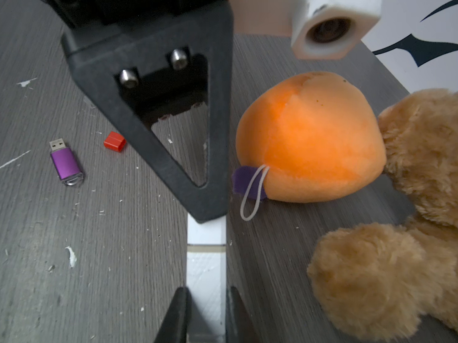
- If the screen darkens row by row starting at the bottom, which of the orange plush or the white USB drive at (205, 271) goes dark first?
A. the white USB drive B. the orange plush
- A.
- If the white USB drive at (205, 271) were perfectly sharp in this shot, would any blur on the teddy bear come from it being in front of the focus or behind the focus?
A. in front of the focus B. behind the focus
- B.
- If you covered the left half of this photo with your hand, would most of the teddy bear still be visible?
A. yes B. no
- A.
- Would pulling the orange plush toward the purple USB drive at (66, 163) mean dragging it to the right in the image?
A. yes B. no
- B.
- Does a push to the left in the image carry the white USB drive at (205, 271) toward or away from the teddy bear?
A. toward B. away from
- B.
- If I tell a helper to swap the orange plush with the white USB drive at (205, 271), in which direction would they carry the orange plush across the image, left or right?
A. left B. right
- A.
